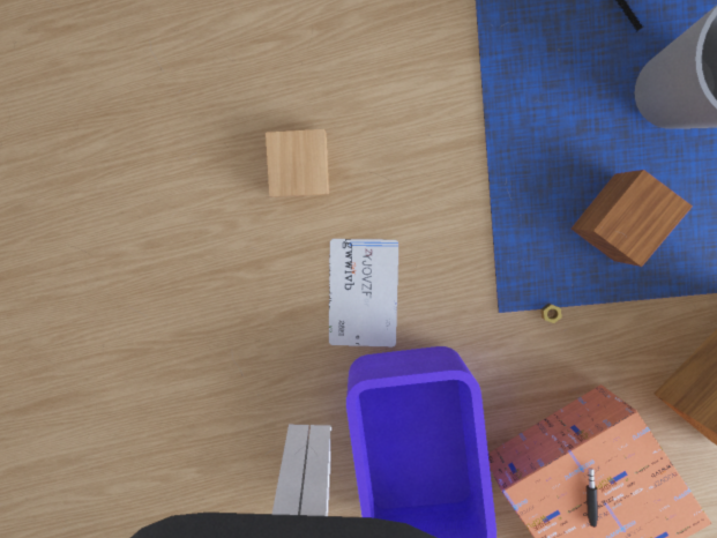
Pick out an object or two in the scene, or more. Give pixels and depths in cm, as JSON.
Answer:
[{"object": "block", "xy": [297, 163], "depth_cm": 36.2}, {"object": "plug", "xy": [591, 500], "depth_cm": 35.2}, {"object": "card", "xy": [363, 292], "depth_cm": 39.5}, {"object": "bin", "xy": [422, 443], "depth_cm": 40.7}, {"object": "nut", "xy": [554, 316], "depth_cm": 39.1}, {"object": "box", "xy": [620, 476], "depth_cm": 35.7}]

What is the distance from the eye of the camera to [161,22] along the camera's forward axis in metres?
0.37

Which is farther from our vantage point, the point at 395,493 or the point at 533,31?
the point at 395,493

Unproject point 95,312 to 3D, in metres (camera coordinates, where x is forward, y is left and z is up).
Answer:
(0.400, 0.219, -0.036)

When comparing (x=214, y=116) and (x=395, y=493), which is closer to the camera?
(x=214, y=116)

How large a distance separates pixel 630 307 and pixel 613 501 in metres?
0.14

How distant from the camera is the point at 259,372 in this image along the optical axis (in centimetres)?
40.4

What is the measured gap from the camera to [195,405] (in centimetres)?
40.8

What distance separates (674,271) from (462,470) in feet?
0.74

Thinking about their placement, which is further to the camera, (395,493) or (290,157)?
(395,493)

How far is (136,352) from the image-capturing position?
1.323 feet

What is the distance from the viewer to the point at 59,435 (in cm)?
41.3

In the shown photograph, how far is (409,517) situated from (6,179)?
0.43 metres

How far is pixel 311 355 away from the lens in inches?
15.84

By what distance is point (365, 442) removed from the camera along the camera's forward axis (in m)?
0.41

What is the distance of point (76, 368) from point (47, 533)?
0.511 feet

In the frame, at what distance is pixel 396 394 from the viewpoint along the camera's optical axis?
0.40 m

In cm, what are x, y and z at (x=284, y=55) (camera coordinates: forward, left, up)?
(37.5, 5.7, 16.3)
